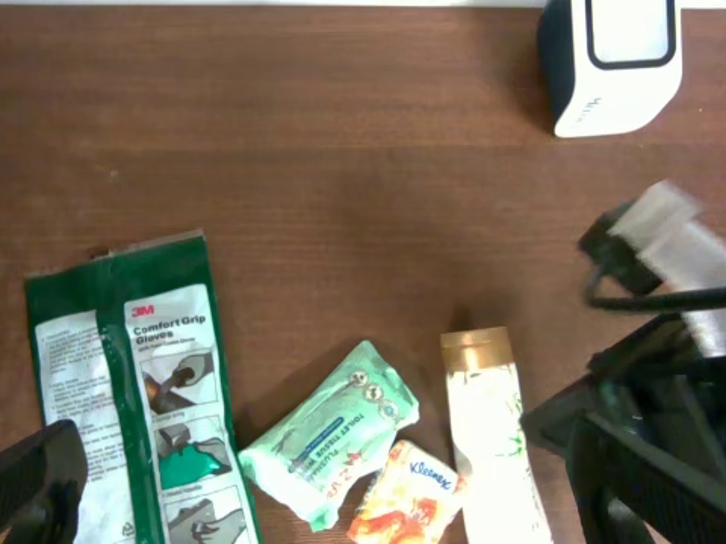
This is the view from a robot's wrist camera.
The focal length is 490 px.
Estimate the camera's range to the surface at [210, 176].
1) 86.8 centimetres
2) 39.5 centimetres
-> 2
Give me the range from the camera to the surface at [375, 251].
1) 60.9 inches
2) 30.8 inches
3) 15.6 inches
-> 3
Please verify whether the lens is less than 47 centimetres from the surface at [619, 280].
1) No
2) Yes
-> 2
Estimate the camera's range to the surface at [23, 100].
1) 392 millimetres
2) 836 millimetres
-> 1
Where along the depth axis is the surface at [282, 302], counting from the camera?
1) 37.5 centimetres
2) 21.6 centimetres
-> 1
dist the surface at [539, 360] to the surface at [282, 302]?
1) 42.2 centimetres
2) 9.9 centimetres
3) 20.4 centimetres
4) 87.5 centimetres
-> 3
